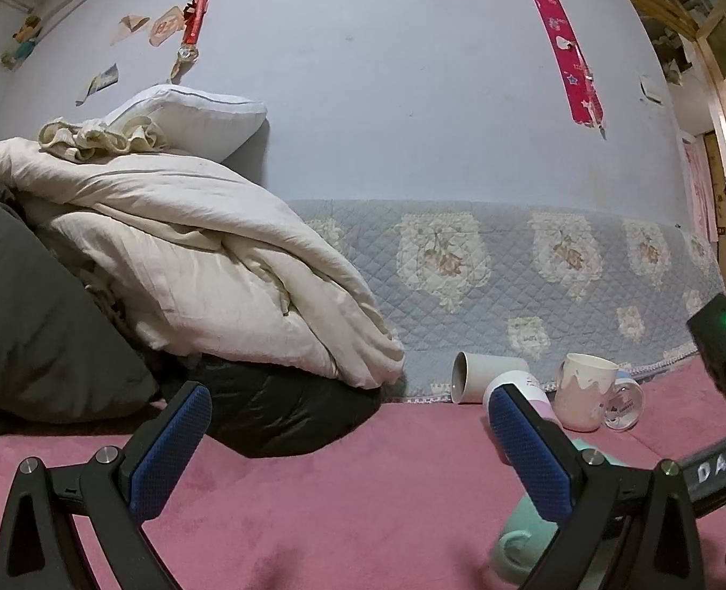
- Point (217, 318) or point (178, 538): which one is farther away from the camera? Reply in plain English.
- Point (217, 318), by depth.
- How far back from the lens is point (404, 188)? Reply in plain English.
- Roughly 718 mm.
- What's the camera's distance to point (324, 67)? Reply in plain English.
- It's about 700 mm away.
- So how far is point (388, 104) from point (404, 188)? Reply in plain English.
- Somewhere around 222 mm.
